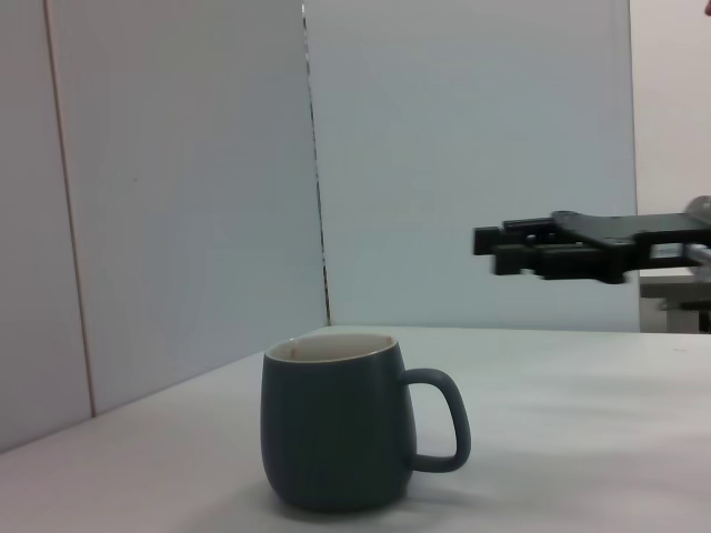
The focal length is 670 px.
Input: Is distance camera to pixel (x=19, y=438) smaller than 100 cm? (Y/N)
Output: Y.
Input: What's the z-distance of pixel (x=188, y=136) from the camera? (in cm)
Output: 68.9
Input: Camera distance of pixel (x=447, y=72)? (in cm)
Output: 81.0
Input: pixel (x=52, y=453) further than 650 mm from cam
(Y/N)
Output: N.
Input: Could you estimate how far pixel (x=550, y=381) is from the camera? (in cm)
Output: 60.0
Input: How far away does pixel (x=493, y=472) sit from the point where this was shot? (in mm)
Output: 416
